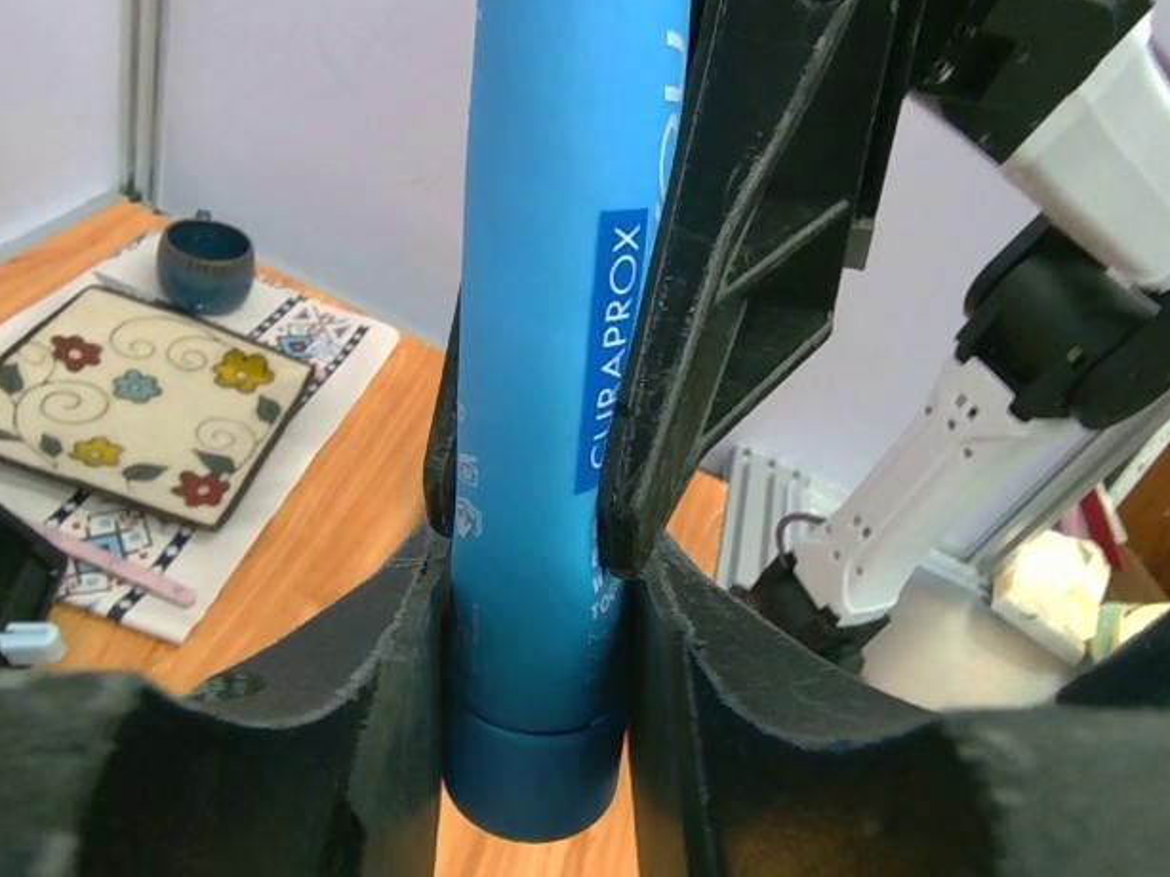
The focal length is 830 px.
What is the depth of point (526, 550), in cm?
10.2
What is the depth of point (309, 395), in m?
0.743
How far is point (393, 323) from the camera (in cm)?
93.0
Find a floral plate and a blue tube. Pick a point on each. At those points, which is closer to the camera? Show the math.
Floral plate: at (132, 401), depth ~ 65.3 cm
Blue tube: at (582, 20), depth ~ 8.4 cm
Compare the depths: 8.4 < 65.3
Closer: blue tube
